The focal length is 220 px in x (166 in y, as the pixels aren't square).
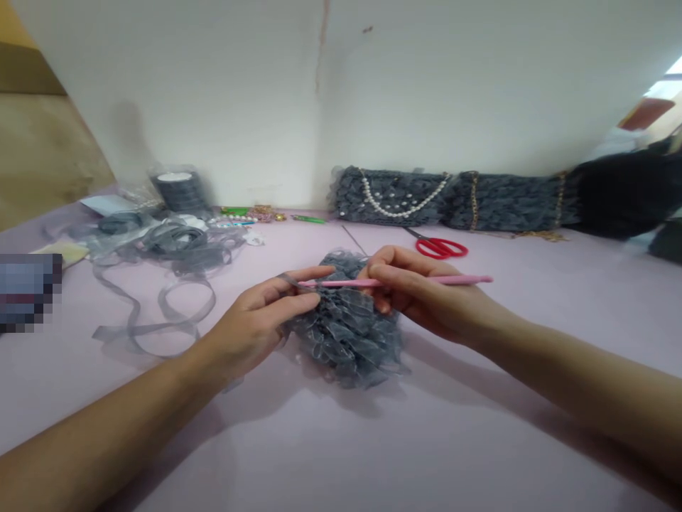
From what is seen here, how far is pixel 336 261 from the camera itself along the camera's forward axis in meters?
0.310

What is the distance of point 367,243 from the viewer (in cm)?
47.1

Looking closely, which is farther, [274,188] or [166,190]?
[274,188]

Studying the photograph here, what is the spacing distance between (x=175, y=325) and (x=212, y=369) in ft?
0.487

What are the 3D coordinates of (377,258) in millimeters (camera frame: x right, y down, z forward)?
(30, 3, 216)

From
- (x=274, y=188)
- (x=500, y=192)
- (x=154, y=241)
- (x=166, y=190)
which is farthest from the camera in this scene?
(x=500, y=192)

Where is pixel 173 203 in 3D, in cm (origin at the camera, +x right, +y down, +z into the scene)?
(-35.9, -15.5, 40.9)

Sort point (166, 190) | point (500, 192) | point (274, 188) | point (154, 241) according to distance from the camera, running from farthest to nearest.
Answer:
point (500, 192) → point (274, 188) → point (166, 190) → point (154, 241)

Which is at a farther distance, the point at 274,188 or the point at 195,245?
the point at 274,188

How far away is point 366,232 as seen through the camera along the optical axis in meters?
0.514

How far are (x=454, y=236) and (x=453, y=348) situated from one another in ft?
1.088

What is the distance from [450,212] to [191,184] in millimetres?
553

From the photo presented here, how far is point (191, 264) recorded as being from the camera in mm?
319

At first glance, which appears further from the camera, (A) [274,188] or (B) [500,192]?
(B) [500,192]

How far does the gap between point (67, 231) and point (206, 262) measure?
332mm

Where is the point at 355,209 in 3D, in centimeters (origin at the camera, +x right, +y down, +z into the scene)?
(2.6, -13.3, 51.4)

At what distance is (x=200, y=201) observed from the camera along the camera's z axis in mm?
442

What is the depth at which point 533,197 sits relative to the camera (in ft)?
1.823

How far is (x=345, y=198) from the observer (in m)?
0.495

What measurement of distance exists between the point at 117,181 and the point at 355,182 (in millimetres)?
560

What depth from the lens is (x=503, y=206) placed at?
54.8 centimetres

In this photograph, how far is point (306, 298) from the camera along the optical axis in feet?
0.596

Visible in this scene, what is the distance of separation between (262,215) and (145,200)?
295 millimetres
